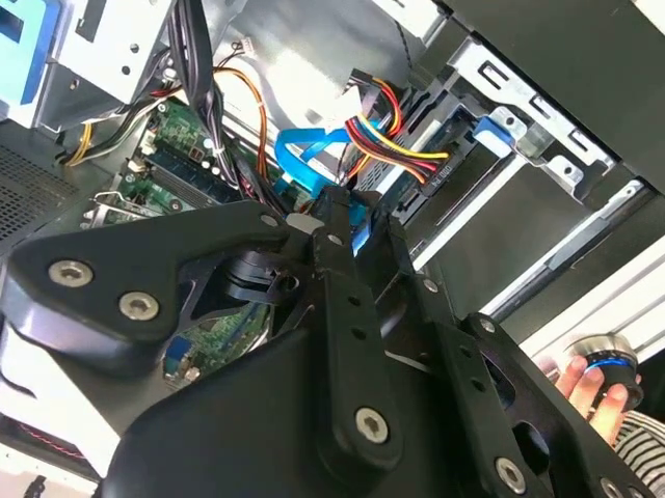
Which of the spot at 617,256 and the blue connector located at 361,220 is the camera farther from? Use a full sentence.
Of the spot at 617,256 and the blue connector located at 361,220, the camera is farther from the spot at 617,256.
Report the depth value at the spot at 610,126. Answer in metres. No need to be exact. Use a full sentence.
In this image, the depth of the spot at 610,126 is roughly 0.15 m.
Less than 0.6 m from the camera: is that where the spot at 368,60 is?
yes
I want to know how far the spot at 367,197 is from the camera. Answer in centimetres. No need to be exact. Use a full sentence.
The camera is separated from the spot at 367,197 by 16 cm.
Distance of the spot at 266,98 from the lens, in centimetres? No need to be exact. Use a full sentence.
Looking through the camera, the spot at 266,98 is about 33 cm away.
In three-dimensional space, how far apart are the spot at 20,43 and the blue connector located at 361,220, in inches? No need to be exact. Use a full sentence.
The direct distance between the spot at 20,43 and the blue connector located at 361,220 works out to 6 in.
